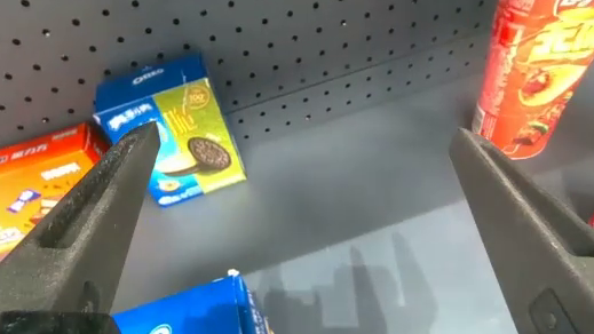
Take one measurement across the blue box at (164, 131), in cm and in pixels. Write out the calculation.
Physical size ≈ 14.0 cm
Opposite edges: (142, 69), (189, 198)
Size in the image = √((189 - 142)² + (198 - 69)²) = 137 px
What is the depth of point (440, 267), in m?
0.309
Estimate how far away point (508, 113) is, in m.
0.344
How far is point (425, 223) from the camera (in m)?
0.340
